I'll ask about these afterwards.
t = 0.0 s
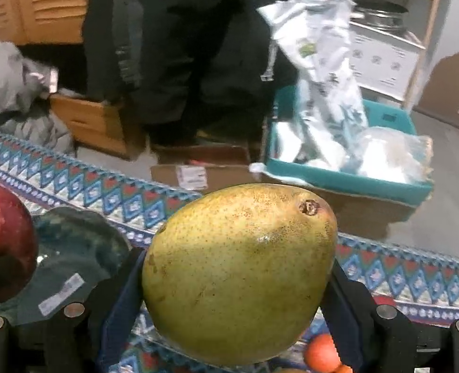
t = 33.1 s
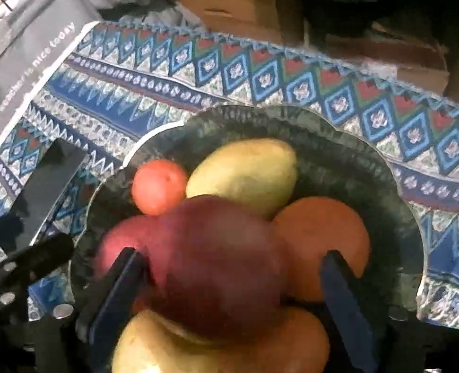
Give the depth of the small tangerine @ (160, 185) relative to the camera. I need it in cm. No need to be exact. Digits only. 20
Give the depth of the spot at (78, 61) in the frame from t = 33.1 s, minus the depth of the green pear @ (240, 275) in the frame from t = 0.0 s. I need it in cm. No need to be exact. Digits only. 29
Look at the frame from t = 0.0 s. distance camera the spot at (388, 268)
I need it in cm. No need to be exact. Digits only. 34
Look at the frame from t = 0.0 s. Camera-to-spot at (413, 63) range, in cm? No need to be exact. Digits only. 57
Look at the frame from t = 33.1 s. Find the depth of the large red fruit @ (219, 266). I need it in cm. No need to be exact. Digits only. 11
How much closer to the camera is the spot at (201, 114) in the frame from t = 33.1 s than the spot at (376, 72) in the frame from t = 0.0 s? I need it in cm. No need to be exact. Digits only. 40
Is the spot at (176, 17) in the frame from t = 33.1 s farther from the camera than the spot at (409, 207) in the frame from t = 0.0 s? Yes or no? yes
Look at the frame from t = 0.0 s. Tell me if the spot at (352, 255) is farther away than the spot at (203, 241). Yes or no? yes
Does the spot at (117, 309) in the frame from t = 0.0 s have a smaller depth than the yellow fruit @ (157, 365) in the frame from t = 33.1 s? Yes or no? yes
